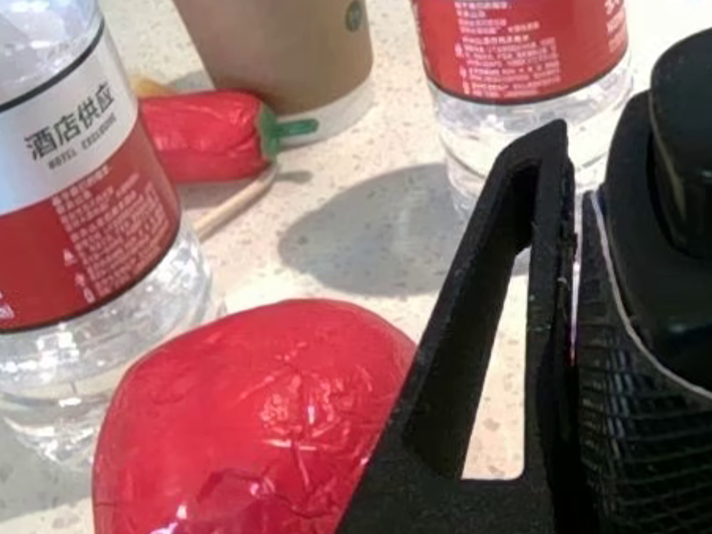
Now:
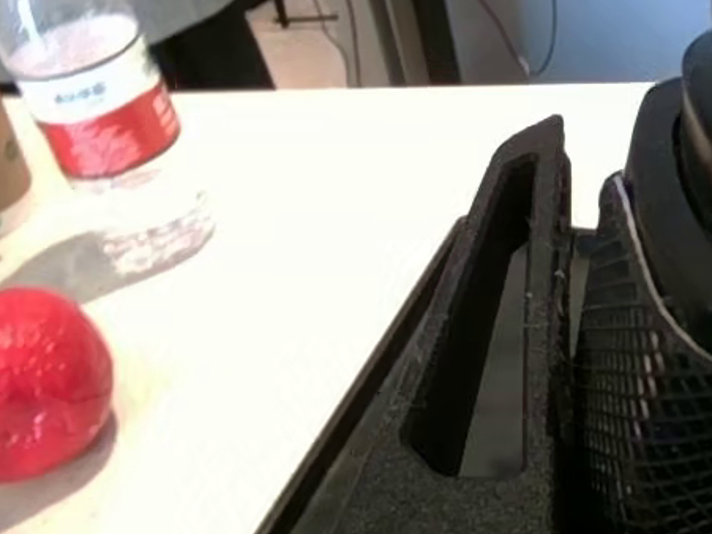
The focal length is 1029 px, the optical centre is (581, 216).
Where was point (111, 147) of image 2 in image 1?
[519, 56]
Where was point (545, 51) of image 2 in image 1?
out of view
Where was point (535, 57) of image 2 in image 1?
out of view
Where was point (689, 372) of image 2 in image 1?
on the gripper
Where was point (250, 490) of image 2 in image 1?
out of view
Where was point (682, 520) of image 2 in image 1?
on the gripper
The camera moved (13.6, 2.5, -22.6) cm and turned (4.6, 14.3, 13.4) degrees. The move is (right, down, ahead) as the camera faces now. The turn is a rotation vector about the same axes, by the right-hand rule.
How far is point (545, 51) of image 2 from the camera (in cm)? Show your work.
In image 1: out of view, so can't triangulate
Depth by eye ≈ 193.3 cm
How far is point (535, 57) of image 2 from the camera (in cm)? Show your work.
In image 1: out of view, so can't triangulate
Depth by eye ≈ 195.1 cm
